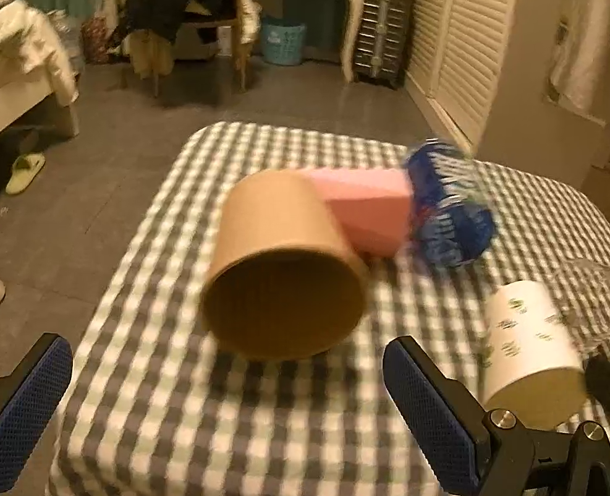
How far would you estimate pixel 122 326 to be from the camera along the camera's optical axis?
8.59 inches

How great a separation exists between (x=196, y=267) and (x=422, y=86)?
2159 mm

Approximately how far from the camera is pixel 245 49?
1760 millimetres

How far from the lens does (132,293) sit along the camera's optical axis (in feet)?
0.778

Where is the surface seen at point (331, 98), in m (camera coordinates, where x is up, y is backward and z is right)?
(0.823, -2.013, 0.172)

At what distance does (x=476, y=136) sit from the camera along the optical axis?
4.360 feet

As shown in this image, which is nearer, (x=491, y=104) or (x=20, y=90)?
(x=20, y=90)

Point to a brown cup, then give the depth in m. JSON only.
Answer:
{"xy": [284, 265], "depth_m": 0.268}

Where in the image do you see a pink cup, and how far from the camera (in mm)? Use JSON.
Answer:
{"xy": [371, 203], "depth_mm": 268}

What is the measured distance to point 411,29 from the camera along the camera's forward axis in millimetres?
2170

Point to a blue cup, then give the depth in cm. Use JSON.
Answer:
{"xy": [448, 203], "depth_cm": 26.8}

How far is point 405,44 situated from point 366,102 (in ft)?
2.268

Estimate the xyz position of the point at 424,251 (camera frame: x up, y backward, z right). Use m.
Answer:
(-0.003, -0.301, 0.099)

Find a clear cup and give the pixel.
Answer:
(599, 302)

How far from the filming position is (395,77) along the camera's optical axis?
222.3cm

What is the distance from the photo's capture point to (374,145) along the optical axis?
1.481 ft

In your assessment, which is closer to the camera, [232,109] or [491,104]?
[491,104]

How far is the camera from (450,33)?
1.635 metres

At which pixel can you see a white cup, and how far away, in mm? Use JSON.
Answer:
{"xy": [531, 357], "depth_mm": 172}

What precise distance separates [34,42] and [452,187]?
56.09 inches

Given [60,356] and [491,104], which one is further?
[491,104]

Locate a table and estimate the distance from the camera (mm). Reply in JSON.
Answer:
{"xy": [241, 456], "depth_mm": 171}

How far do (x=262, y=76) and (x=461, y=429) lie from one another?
92.34 inches
